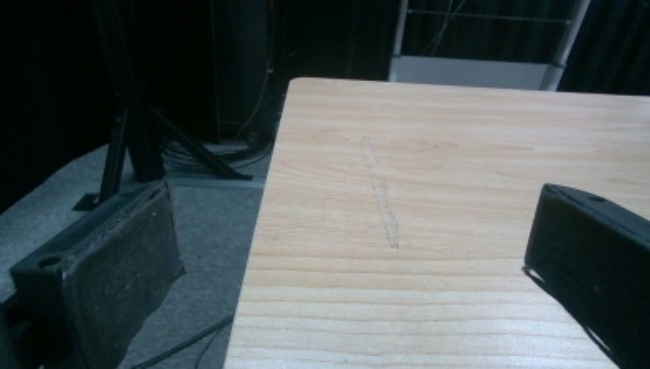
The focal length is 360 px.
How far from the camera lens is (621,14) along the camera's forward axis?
1.340 m

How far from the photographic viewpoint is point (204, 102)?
130.7 centimetres

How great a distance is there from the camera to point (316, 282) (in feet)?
0.622

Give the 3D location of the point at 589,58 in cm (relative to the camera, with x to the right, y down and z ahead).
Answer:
(104.6, -49.8, 141.4)

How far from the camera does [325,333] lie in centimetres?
16.4

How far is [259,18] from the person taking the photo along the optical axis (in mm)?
1195

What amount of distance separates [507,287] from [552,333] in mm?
30

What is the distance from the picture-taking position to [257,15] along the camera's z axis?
1189 mm

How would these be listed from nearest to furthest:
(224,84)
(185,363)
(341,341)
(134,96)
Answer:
(341,341) < (185,363) < (134,96) < (224,84)

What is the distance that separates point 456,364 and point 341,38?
1310 mm

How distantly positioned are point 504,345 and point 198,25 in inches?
49.45

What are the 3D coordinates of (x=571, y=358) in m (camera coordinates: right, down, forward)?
(0.111, 0.078, 0.161)

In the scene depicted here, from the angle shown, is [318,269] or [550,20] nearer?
[318,269]

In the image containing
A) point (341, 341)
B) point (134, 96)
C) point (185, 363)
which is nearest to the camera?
point (341, 341)

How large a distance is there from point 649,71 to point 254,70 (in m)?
1.545

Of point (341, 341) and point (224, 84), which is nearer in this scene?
point (341, 341)

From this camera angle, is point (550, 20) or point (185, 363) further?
point (550, 20)

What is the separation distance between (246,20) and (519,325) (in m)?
1.249

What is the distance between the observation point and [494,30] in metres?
1.292

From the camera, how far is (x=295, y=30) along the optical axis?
4.281 ft

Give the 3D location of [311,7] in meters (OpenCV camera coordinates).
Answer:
(-0.048, -0.632, 1.269)

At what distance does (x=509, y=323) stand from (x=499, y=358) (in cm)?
2.2

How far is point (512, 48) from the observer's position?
1.314 m
